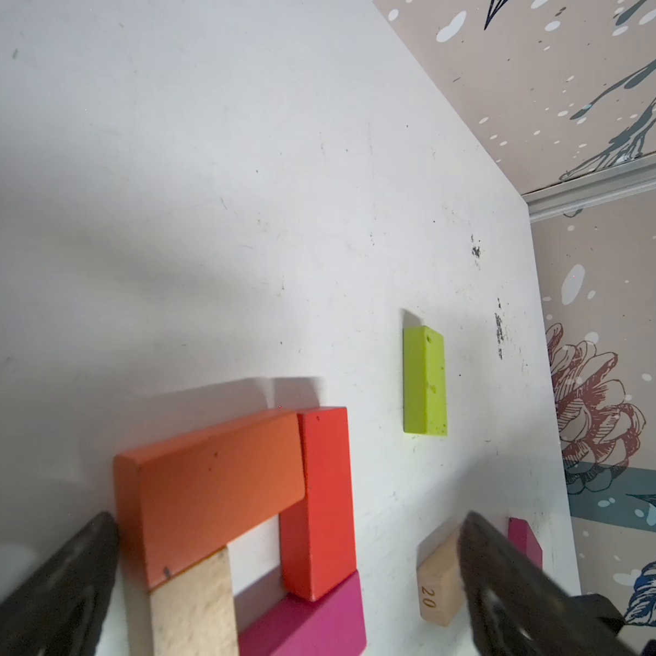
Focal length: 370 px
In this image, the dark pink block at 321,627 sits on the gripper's right.
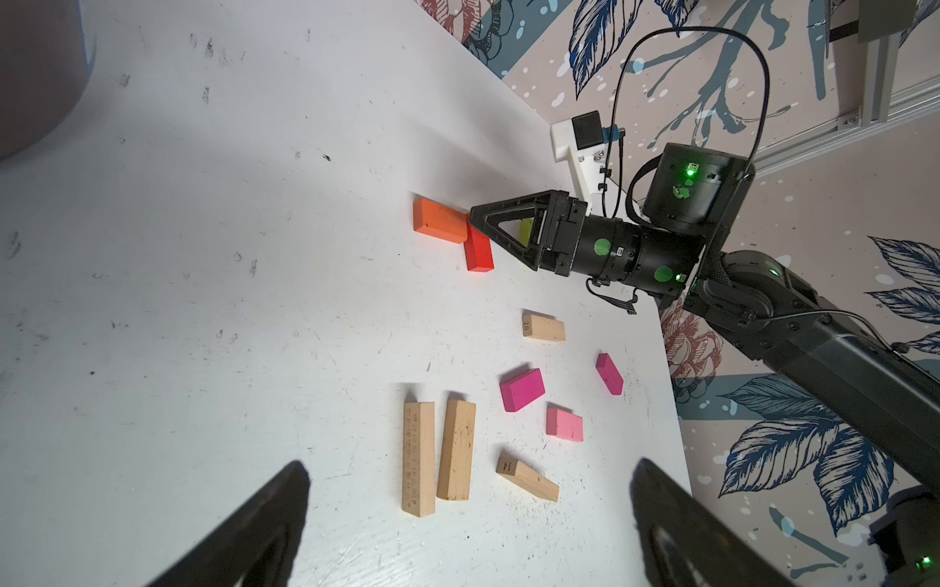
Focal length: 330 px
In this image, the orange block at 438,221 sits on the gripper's left.
